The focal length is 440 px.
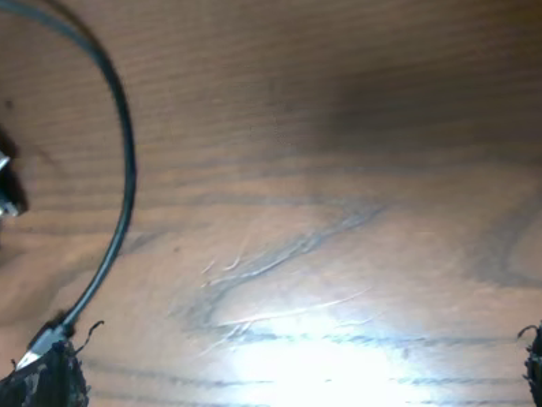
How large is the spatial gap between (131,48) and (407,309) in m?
0.187

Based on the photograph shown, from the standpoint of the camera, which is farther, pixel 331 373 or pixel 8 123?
pixel 8 123

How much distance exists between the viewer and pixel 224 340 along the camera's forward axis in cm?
21.8

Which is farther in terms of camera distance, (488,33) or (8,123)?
(8,123)

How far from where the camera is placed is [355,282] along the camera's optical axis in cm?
20.3

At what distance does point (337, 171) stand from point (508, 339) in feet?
0.348

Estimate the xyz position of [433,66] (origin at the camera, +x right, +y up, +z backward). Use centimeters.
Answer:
(7.3, 6.1, -19.6)

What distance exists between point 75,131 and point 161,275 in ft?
0.289

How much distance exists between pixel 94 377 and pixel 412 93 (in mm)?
214

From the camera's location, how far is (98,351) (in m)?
0.234

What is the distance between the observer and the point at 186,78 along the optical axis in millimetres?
223

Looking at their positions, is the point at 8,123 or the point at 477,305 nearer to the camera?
the point at 477,305

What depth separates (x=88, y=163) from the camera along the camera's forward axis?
0.236 metres

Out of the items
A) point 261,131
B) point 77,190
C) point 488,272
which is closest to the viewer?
point 488,272

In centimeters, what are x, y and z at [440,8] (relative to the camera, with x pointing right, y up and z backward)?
(7.6, 8.7, -19.5)

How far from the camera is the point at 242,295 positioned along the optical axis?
21.6 centimetres

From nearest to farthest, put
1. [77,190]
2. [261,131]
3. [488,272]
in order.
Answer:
[488,272]
[261,131]
[77,190]

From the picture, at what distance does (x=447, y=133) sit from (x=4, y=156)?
0.744 feet

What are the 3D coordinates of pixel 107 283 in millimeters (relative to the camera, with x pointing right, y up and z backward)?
(-84, -42, -233)

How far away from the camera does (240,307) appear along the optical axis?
21.6 cm

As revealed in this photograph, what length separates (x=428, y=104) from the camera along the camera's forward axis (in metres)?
0.196

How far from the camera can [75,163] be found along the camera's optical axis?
0.238 meters

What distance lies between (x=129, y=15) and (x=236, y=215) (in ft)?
0.382
